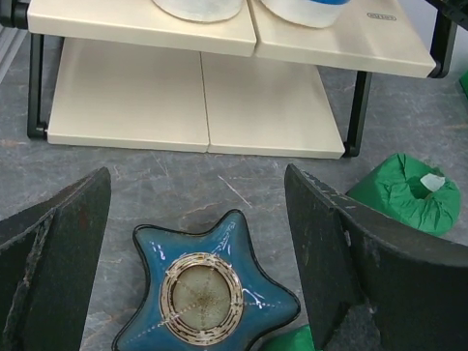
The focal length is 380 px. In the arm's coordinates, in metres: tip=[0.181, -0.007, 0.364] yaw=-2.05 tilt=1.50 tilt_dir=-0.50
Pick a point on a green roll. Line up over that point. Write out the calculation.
Green roll: at (410, 190)
Going straight down, the gripper lands at: (130, 316)
Gap right in the picture ≈ 0.342 m
Gap up in the picture ≈ 0.148 m
Picture right, in the arm's axes = (cos(yaw), sin(yaw)) = (cos(-2.05), sin(-2.05)) = (-0.461, -0.887)
Picture up, in the arm's axes = (-sin(yaw), cos(yaw)) = (0.887, -0.461)
Move = gap right × picture right + gap up × picture up = 0.342 × (-0.461, -0.887) + 0.148 × (0.887, -0.461) = (-0.026, -0.372) m
New position = tip + move = (0.181, -0.007) + (-0.026, -0.372) = (0.155, -0.379) m
Length of the move = √((-0.026)² + (-0.372)²) = 0.373 m
Already lined up (within 0.02 m)? 0.373 ≥ 0.02, so no
